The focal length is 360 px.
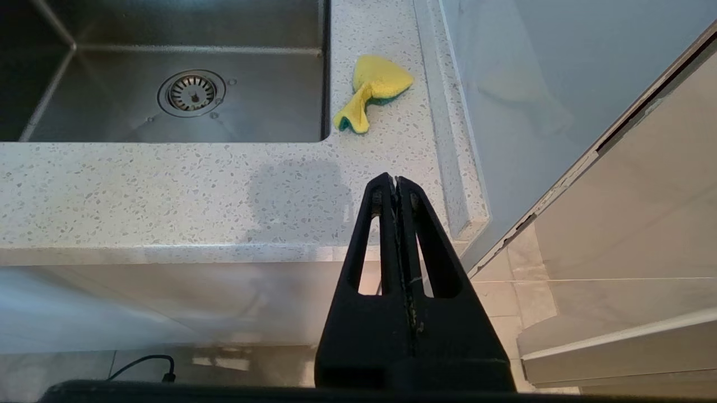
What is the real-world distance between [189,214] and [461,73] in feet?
0.862

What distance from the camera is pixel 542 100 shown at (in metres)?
0.203

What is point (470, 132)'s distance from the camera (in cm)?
29.8

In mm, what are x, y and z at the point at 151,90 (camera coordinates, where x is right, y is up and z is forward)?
(-378, 204, 645)

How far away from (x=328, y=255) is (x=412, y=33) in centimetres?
28.4

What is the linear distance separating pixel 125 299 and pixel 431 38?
0.415m

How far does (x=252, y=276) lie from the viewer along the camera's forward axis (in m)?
0.336

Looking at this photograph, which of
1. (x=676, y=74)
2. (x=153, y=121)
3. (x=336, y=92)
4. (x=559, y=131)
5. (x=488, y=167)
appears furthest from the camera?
(x=153, y=121)

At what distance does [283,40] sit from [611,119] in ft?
2.165

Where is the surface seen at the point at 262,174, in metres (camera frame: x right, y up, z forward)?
(-0.085, 0.025, 0.314)

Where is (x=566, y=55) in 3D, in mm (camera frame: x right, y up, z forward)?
(104, 75, 181)

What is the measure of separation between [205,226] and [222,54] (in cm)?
53.3

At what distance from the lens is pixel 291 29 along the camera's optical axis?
678mm

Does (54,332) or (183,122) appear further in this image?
(183,122)

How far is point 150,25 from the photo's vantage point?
647 millimetres

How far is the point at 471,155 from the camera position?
0.290m

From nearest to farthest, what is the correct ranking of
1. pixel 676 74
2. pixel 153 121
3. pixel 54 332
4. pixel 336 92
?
pixel 676 74, pixel 336 92, pixel 54 332, pixel 153 121

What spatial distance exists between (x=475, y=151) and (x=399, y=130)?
0.085 meters

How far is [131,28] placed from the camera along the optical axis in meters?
0.650

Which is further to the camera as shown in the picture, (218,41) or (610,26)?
(218,41)

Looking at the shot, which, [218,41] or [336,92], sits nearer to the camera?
[336,92]

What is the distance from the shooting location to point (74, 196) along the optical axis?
295 millimetres

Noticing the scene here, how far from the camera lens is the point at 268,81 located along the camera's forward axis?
0.673 meters
